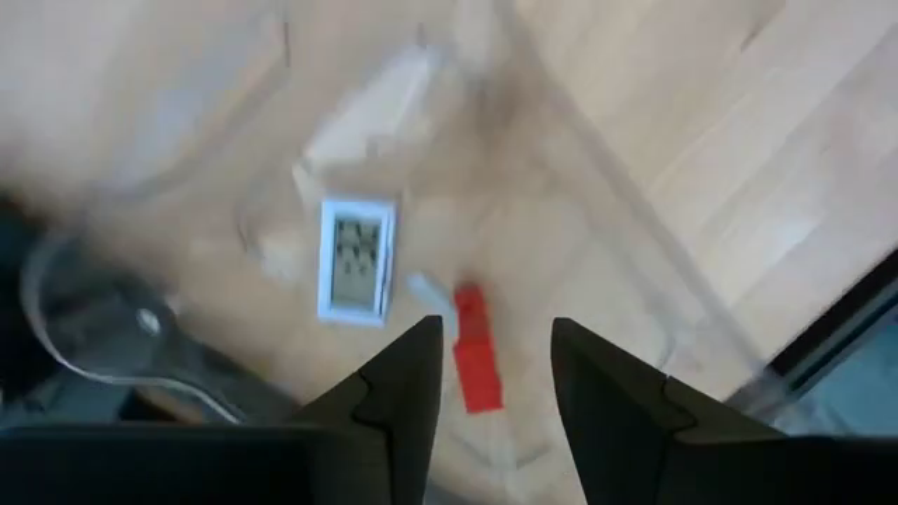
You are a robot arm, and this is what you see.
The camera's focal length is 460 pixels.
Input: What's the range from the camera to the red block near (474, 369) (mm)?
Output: I'd say 190 millimetres.
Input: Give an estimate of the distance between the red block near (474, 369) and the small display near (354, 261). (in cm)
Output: The distance is about 8.1 centimetres.
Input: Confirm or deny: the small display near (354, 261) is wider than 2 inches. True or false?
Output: false
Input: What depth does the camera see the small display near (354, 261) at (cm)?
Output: Looks like 22.5 centimetres.
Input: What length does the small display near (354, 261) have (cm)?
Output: It comes to about 6.3 centimetres.
